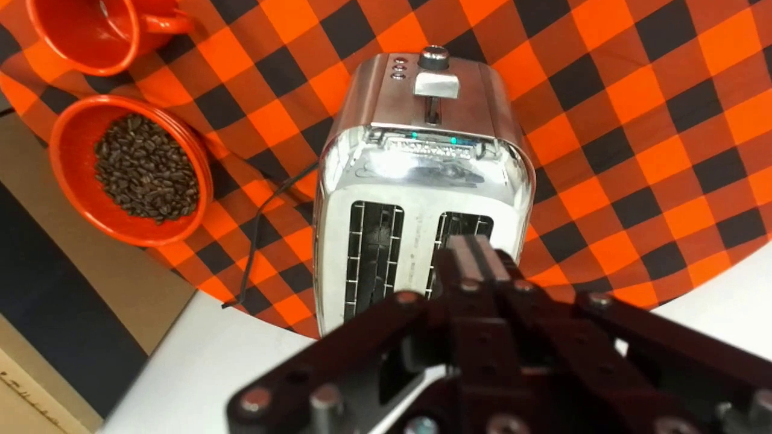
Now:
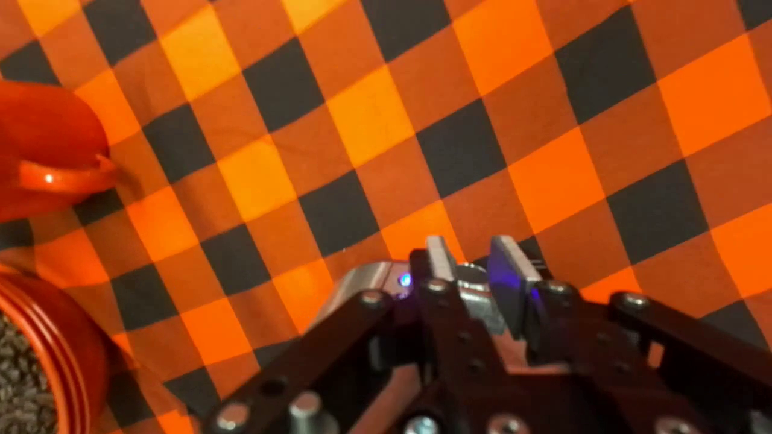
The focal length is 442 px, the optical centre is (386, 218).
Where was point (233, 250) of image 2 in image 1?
[279, 65]
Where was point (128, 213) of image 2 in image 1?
[199, 49]
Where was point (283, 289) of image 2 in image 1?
[316, 86]
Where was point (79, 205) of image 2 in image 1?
[161, 49]
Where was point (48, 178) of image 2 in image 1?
[162, 24]
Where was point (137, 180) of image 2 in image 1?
[202, 25]
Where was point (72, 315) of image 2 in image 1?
[183, 121]
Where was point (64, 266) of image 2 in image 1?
[159, 94]
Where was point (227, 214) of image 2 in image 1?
[272, 40]
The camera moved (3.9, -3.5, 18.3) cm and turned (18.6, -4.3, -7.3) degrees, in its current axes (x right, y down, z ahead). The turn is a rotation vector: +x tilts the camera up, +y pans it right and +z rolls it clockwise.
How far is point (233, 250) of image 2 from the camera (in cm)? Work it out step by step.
In image 1: (279, 65)
Lens distortion: small
Without the rotation = (279, 65) rotated by (-18.6, 4.3, 7.3) degrees = (329, 206)
Parallax in x = 329 - 233 = 96 px
Pixels from centre = 329 - 386 = -57 px
Depth = (focal length * move right - pixels from centre * move ahead) / parallax = (442 * 3.9 - (-57) * 18.3) / 96 = (1723.8 - (-1043.1)) / 96 = 2766.9 / 96 = 28.8 cm
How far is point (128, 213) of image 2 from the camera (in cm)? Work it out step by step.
In image 1: (199, 49)
Lens distortion: small
Without the rotation = (199, 49) rotated by (-18.6, 4.3, 7.3) degrees = (261, 184)
Parallax in x = 261 - 128 = 133 px
Pixels from centre = 261 - 386 = -125 px
Depth = (focal length * move right - pixels from centre * move ahead) / parallax = (442 * 3.9 - (-125) * 18.3) / 133 = (1723.8 - (-2287.5)) / 133 = 4011.3 / 133 = 30.2 cm
